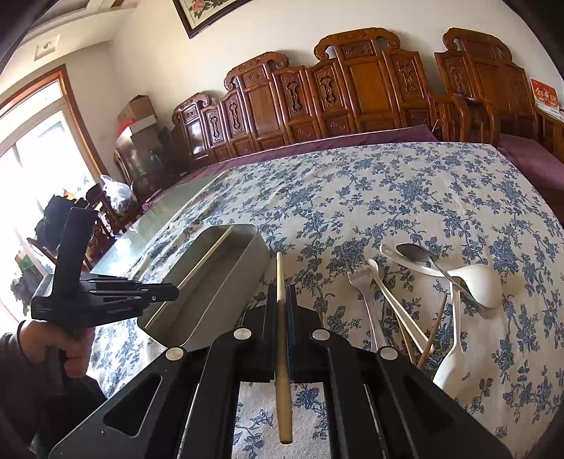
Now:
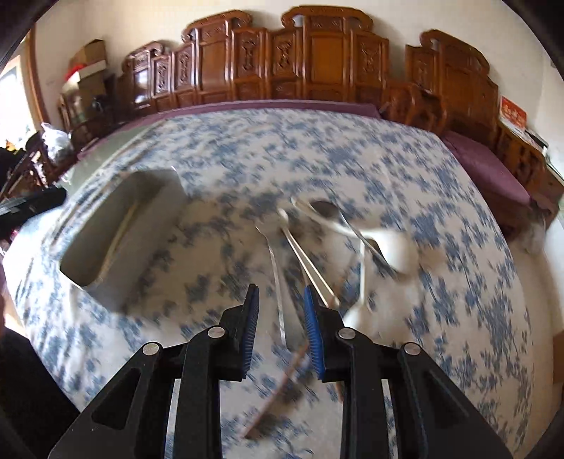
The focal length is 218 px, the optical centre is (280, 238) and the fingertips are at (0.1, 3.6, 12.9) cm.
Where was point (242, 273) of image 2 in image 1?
[338, 328]
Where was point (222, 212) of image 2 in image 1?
[308, 265]
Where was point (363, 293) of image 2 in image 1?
[456, 336]
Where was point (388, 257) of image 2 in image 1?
[475, 293]
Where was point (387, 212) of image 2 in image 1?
[467, 244]
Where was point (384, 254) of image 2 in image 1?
[470, 290]
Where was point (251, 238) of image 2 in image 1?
[343, 291]
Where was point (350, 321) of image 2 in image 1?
[445, 367]
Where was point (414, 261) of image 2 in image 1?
[498, 293]
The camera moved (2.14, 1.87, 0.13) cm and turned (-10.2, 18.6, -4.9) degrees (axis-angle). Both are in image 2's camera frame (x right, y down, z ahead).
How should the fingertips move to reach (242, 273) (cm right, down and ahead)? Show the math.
Match in image 1: (338, 328)
Lens distortion: too large to triangulate
Estimated depth ≈ 22.4 cm
Right of the camera = (x - centre x) · depth / focal length = (242 - 280) · 22.4 / 218 = -3.9 cm
Down from the camera = (y - centre y) · depth / focal length = (273 - 238) · 22.4 / 218 = 3.6 cm
From the fingertips = (right, down, depth) - fingertips = (-3.9, 3.6, 22.4) - (0.1, 3.6, 12.9) = (-4.0, 0.0, 9.5) cm
Between the fingers? no
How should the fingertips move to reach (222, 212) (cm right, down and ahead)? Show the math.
Match in image 1: (308, 265)
Lens distortion: too large to triangulate
Estimated depth ≈ 28.6 cm
Right of the camera ≈ -7.9 cm
Down from the camera ≈ -3.5 cm
From the fingertips = (right, down, depth) - fingertips = (-7.9, -3.5, 28.6) - (0.1, 3.6, 12.9) = (-8.0, -7.1, 15.7) cm
Between the fingers? no
